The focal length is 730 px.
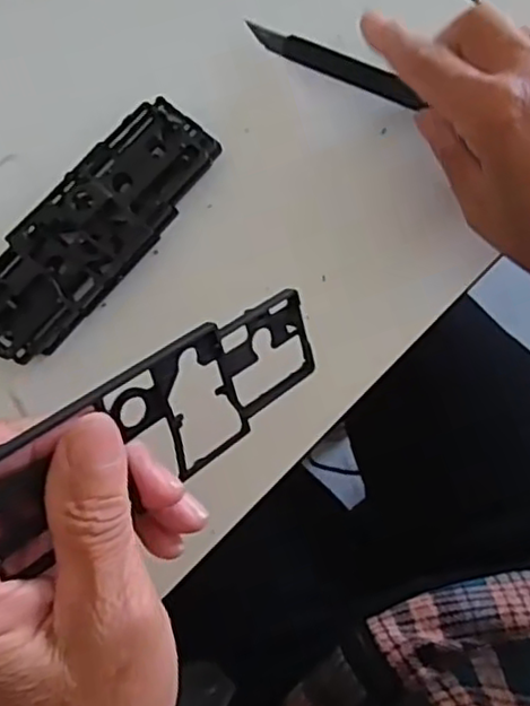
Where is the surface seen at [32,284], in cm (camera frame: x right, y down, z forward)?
(-9.7, -2.9, 31.5)

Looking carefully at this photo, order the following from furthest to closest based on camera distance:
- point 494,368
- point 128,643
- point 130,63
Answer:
point 494,368, point 130,63, point 128,643

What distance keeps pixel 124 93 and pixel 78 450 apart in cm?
20.4

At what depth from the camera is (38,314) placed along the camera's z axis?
31.6cm

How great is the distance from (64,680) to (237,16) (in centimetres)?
28.8

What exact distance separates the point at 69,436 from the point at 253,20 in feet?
0.768

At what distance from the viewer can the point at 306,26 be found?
33.7 centimetres

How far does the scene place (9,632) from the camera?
19.3 cm

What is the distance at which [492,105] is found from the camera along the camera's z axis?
0.835 ft

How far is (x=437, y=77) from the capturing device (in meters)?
0.269

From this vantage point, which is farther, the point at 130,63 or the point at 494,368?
the point at 494,368

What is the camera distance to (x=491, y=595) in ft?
1.276

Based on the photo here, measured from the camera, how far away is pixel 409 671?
358mm

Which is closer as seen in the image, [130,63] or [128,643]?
[128,643]

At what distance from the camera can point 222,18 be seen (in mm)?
344

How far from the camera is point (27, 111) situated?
0.344 m

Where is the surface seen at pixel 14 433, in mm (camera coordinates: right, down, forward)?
(-65, 21, 199)

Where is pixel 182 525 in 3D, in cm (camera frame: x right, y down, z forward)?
(-2.5, 5.3, 23.4)

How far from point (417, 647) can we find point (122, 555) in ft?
0.717

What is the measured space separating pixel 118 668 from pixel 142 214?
18.7 cm

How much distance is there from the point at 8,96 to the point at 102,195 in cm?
7.6

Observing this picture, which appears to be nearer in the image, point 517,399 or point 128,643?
point 128,643

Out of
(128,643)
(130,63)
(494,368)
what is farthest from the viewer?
(494,368)
